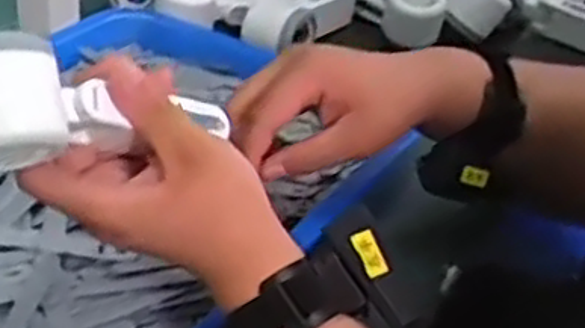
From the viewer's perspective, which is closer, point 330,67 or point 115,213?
point 115,213

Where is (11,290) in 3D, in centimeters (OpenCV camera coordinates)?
(-16.6, 7.5, 57.3)

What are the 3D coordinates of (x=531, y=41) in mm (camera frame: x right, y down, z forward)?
(261, -134, 1090)

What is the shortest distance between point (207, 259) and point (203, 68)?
0.407 metres

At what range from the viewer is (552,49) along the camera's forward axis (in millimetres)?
1088

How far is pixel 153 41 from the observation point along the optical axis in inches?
35.55

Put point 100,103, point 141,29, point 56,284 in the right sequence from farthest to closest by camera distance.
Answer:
point 141,29
point 56,284
point 100,103

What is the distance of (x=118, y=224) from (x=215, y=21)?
482 millimetres

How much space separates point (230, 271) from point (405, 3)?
1.745ft

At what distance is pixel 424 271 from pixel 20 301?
0.284m

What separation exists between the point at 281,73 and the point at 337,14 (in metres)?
0.437

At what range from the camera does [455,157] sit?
2.277ft

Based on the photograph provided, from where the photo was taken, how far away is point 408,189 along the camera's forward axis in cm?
70.2

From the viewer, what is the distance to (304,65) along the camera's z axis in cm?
62.0

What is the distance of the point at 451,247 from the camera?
71.2 centimetres

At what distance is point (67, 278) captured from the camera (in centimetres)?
59.2

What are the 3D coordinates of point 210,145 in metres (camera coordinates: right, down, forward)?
(-0.042, -0.009, 0.504)

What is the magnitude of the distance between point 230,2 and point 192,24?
5.5 centimetres

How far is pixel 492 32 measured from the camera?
104.1cm

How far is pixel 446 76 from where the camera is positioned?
2.148 ft

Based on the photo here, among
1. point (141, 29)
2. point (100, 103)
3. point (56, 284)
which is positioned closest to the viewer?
point (100, 103)

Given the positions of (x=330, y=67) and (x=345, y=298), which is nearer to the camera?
(x=345, y=298)

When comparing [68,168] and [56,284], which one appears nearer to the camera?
[68,168]
